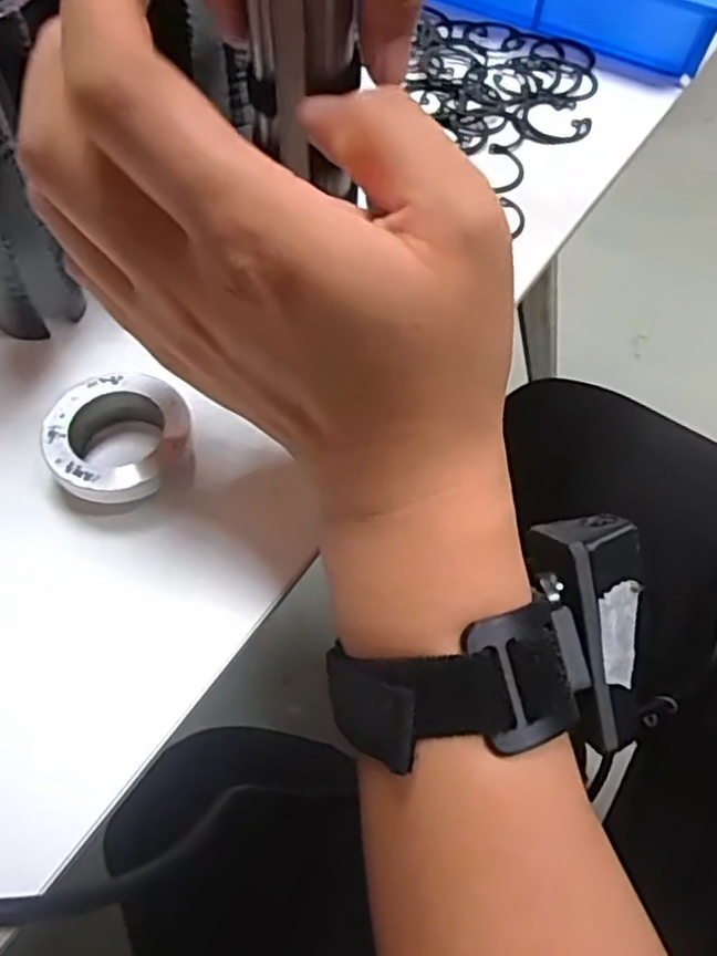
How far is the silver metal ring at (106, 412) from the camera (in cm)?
26.4
